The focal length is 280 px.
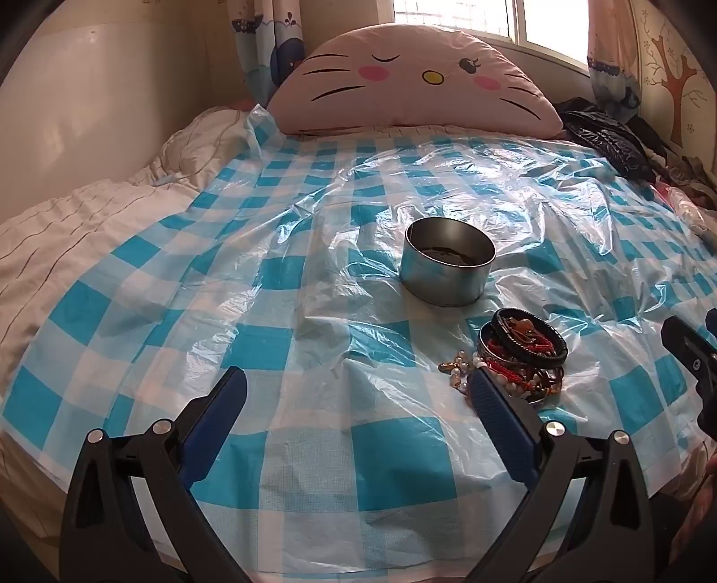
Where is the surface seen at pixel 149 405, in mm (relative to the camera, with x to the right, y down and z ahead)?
(-146, 80, 143)

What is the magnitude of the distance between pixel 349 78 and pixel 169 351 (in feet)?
2.979

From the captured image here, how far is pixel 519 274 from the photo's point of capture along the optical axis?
0.929 feet

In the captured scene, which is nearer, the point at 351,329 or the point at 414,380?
the point at 414,380

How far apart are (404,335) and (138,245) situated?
0.322 meters

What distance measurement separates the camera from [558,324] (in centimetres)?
22.3

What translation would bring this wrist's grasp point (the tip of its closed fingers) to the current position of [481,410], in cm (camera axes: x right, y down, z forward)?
(5.1, 1.4, -3.3)

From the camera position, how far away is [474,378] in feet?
0.351

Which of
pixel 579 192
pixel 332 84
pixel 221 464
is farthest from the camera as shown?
pixel 332 84

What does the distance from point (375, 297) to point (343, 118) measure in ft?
2.547

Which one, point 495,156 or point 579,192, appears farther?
point 495,156

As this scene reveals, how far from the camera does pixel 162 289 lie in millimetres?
232

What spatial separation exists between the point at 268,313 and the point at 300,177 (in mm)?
413

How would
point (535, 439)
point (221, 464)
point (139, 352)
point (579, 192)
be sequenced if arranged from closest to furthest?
point (535, 439), point (221, 464), point (139, 352), point (579, 192)

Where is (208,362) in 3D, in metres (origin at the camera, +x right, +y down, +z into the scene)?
(-0.121, 0.057, 0.199)

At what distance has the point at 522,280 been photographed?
277mm

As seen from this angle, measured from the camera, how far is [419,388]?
0.177 metres

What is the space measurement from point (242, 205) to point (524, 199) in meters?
0.495

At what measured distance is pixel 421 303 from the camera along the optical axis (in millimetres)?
267

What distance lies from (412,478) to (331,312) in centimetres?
16.2

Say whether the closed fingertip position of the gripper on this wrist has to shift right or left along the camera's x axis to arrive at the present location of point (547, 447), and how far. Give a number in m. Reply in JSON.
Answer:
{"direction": "right", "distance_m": 0.056}

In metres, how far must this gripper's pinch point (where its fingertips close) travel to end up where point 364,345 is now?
0.085

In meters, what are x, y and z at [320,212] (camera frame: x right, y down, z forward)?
(-0.054, -0.120, 0.404)

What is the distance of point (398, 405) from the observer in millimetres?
161

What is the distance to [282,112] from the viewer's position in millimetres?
746

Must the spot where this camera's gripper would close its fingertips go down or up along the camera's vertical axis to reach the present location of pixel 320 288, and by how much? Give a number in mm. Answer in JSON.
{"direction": "up", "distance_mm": 38}
